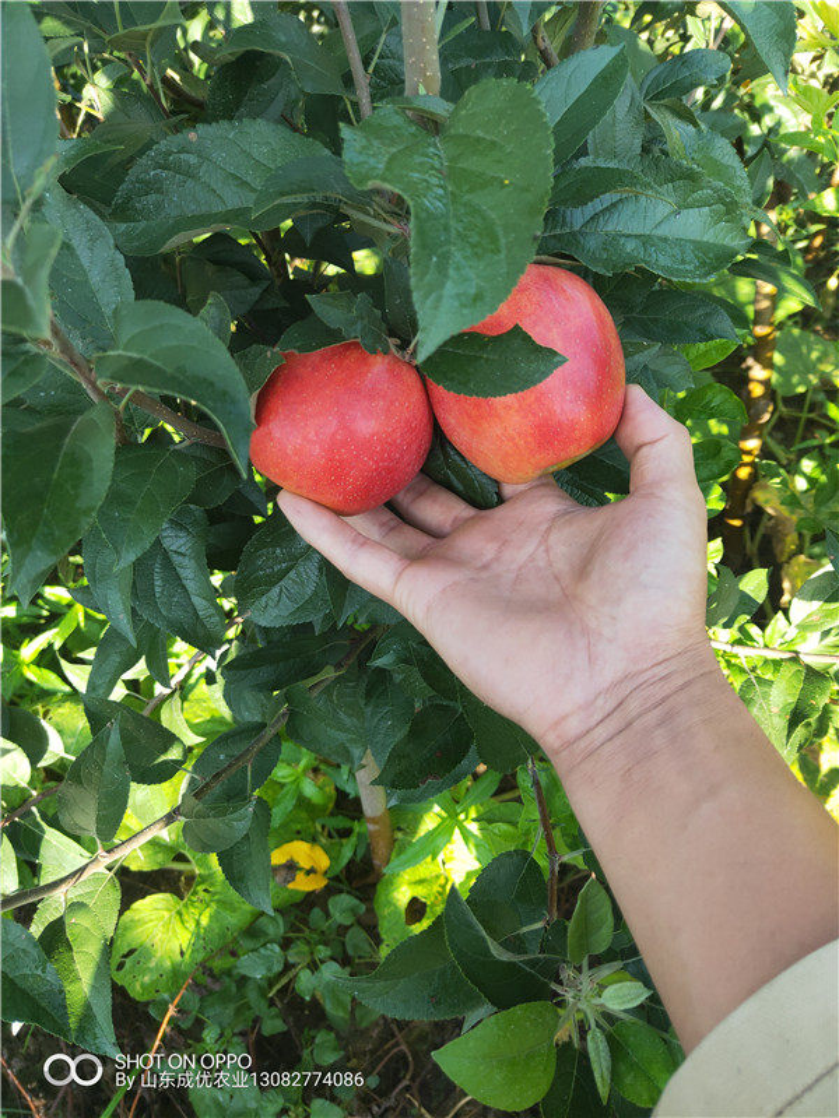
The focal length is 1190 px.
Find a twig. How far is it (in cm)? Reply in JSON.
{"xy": [548, 839], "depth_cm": 54.2}
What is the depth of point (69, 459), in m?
0.36
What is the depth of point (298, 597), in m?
0.50
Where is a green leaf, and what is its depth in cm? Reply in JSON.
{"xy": [462, 197], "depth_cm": 33.6}
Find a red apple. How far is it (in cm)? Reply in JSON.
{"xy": [550, 401], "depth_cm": 43.1}
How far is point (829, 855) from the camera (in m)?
0.42
